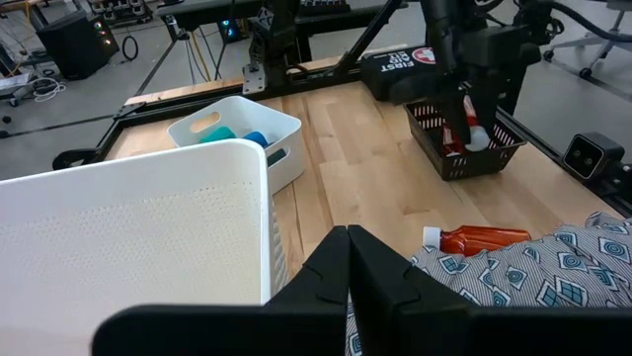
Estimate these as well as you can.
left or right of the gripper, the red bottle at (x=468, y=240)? I'd say right.
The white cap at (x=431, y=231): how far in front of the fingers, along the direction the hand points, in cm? 21.1 centimeters in the pointing direction.
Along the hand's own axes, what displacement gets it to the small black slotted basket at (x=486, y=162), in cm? Move the gripper 21.5 centimeters to the right, 6.8 centimeters down and 31.6 centimeters forward.
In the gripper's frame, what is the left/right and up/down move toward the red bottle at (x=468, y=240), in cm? The sideways and vertical offset from the gripper's axis to the red bottle at (x=468, y=240) is 14.8 centimeters to the right and 11.9 centimeters down.
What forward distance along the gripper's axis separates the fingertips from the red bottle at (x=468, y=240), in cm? About 19.9 centimeters.
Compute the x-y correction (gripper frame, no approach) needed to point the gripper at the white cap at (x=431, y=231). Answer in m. Aligning the claw with the white cap at (x=431, y=231) in the gripper's own frame takes 0.111 meters to the right and 0.115 meters down.
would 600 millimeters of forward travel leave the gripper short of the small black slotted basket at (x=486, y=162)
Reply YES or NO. NO
